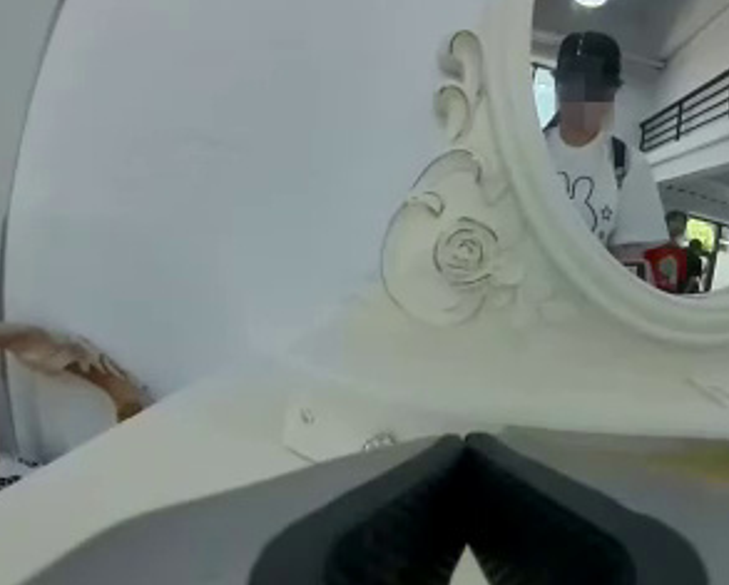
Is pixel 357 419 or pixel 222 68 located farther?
pixel 222 68

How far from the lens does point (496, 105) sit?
1.038 ft

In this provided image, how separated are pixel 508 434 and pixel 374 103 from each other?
1.091 ft

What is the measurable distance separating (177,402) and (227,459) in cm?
9.4

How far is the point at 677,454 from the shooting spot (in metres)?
0.32

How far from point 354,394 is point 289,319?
0.17 meters

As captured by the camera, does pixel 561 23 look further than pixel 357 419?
Yes

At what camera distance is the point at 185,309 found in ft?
1.57

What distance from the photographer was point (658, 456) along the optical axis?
31.8 centimetres

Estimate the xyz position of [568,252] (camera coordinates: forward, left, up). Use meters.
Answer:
(0.320, -0.192, 0.035)

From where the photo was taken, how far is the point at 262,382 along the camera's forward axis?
41.0cm

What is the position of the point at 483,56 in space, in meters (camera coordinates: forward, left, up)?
(0.310, -0.108, 0.232)

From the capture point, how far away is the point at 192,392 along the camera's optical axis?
0.38 metres

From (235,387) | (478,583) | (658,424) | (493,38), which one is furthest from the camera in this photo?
(235,387)

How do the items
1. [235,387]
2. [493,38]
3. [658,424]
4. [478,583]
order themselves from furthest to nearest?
[235,387] → [493,38] → [658,424] → [478,583]

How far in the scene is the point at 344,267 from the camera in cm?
39.2

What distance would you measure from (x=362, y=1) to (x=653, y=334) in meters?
0.48

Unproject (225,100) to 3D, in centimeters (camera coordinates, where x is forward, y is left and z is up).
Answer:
(42.1, 17.6, 22.2)

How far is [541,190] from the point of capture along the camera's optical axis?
31.8 centimetres

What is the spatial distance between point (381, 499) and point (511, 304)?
311 mm

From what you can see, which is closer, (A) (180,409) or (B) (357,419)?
(B) (357,419)

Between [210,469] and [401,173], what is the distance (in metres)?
0.30

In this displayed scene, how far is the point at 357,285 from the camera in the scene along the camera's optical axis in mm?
388
